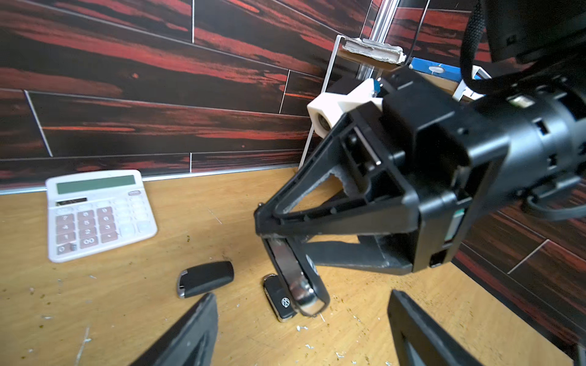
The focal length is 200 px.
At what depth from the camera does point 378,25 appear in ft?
2.07

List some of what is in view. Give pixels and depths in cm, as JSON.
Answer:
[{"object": "black car key", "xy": [296, 275], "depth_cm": 10.2}]

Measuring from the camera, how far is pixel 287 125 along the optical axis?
63.9 centimetres

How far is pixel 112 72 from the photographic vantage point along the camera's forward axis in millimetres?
353

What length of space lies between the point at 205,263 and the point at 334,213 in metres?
0.29

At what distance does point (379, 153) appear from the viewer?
0.09 metres

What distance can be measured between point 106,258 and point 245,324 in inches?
8.66

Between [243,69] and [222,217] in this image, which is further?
[243,69]

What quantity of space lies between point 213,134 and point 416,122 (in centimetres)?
52.1

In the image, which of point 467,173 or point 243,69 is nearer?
point 467,173

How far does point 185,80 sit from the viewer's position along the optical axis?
420mm

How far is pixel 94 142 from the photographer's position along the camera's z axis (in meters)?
0.40

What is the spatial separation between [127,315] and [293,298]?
10.85 inches

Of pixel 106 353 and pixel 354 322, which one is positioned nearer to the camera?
pixel 106 353

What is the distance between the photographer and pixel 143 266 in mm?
302

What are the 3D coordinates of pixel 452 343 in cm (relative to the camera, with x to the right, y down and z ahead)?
(4.5, 4.4, 6.0)

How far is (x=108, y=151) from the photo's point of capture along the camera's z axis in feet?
1.36

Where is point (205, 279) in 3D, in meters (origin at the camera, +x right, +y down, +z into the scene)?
(-0.137, 0.127, 0.295)
